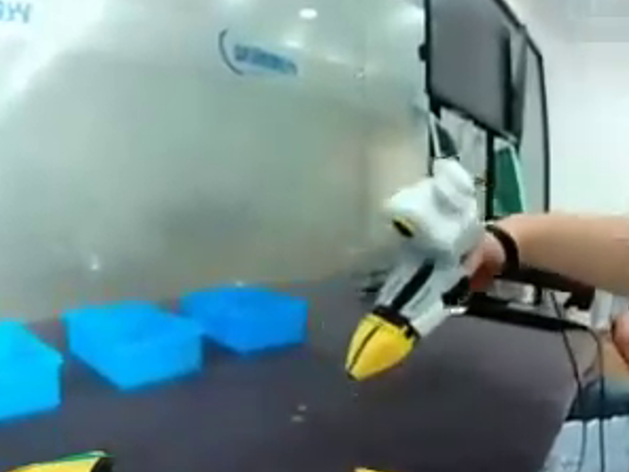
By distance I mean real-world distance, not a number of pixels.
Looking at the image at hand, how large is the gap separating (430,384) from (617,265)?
0.813ft

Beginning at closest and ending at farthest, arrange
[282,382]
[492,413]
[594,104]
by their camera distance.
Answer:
[492,413]
[282,382]
[594,104]

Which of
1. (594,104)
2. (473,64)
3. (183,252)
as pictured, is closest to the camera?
(183,252)

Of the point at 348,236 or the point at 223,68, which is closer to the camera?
the point at 223,68

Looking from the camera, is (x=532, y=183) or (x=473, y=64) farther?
(x=532, y=183)

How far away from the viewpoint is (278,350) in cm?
57.5

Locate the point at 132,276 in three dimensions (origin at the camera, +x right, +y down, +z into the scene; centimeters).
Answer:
(-33.1, 7.1, 77.3)

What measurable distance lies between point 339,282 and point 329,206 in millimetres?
218

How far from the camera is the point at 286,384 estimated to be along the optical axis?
470 mm

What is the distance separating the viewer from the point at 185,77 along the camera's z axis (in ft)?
2.693

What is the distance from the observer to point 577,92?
8.967 feet

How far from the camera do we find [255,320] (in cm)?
56.4

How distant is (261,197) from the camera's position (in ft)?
3.296

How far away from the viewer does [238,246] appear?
966 millimetres

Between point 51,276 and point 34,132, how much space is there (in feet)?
0.797

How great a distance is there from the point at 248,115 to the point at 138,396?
701 mm

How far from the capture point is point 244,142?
0.952 m

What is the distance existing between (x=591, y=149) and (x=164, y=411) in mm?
3276

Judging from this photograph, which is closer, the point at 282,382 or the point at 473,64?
the point at 282,382

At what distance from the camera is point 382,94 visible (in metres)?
1.357

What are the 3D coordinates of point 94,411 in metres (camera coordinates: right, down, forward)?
(-0.200, 0.162, 0.357)

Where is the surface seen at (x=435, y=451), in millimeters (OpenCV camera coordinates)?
(108, 177, 340)

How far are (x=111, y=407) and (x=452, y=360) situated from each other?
1.393 ft
